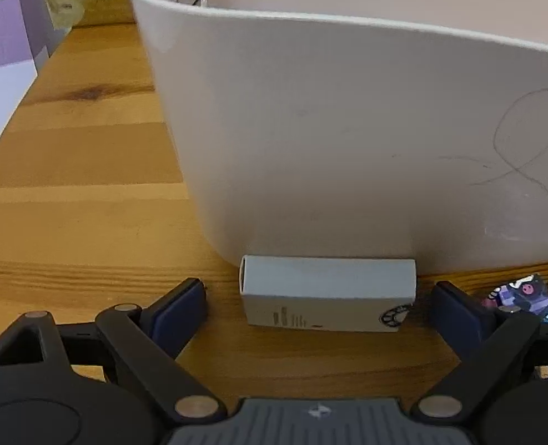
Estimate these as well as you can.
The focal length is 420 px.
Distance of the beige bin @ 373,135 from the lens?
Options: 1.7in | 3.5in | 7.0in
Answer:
3.5in
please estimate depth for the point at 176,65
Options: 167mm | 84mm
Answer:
84mm
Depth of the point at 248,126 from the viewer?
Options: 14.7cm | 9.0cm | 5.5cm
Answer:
9.0cm
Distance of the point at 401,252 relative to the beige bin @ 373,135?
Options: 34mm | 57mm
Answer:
57mm
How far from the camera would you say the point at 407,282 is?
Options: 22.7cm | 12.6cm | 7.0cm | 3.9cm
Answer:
12.6cm
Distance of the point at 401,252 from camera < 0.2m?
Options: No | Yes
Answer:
Yes
